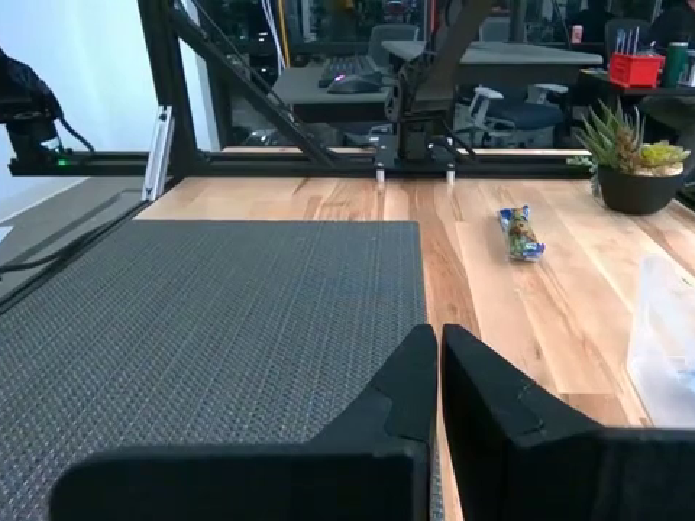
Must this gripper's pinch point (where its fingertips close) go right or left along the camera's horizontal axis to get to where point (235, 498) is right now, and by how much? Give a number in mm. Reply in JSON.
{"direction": "left", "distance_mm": 28}

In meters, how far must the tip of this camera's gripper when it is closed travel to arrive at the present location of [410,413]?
0.045

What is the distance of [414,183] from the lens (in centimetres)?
70.1

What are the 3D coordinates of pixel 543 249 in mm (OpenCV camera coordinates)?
(197, -11, 459)

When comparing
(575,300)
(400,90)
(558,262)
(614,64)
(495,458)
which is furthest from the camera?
(614,64)

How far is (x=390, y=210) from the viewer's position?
1.972 feet

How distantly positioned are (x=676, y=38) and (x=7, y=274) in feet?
9.094

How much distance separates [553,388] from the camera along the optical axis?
12.04 inches

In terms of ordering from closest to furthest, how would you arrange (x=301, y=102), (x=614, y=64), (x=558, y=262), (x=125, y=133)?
1. (x=558, y=262)
2. (x=301, y=102)
3. (x=614, y=64)
4. (x=125, y=133)

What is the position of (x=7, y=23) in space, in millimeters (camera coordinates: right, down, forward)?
(-1590, -1113, 2348)

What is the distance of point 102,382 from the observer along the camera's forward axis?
0.333 m

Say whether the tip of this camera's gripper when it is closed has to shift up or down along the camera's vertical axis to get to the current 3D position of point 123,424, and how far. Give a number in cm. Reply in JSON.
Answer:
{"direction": "down", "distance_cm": 8.1}

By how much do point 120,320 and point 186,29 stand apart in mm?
447

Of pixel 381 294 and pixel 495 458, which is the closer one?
pixel 495 458

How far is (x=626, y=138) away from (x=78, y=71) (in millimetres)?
2976

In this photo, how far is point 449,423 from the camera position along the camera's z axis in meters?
0.089

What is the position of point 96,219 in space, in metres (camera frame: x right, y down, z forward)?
(-0.315, -0.052, 0.620)

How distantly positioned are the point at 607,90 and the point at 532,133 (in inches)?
19.05

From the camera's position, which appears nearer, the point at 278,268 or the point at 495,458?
the point at 495,458

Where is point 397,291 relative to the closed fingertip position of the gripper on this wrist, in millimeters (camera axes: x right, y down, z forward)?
(26, 9, 316)

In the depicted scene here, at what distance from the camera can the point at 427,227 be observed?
21.63 inches

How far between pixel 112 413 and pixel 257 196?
408 millimetres

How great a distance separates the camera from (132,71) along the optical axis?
3.061m

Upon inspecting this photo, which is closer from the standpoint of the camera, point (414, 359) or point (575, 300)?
point (414, 359)

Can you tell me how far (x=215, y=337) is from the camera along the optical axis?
373mm

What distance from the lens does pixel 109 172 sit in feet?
2.586

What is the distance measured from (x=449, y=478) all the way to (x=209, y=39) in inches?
25.41
